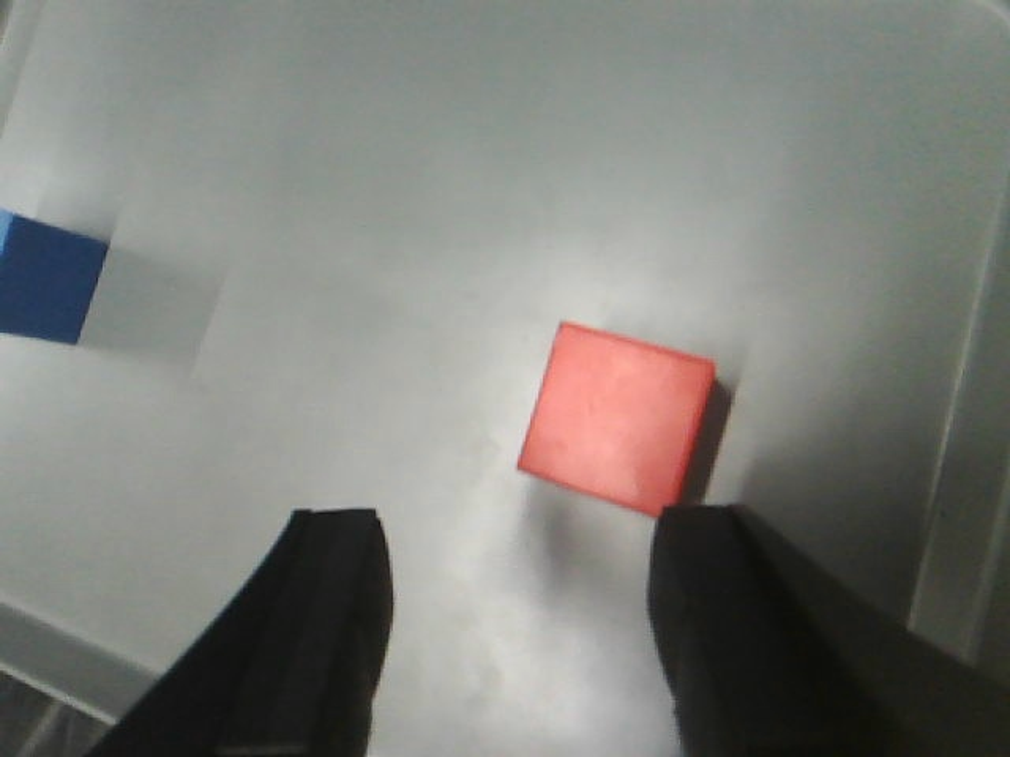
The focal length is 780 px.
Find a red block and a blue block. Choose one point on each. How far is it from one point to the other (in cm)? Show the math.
Red block: pixel (616, 425), depth ≈ 16.6 cm
Blue block: pixel (51, 267), depth ≈ 24.5 cm
Offset across the image ≈ 17.0 cm
Depth offset = 24.5 − 16.6 = 7.9 cm
Straight-line distance = √(offset across the image² + depth offset²) = √(17.0² + 7.9²) = 18.7 cm
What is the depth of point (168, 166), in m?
0.262
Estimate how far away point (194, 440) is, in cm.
24.7
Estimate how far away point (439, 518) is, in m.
0.221
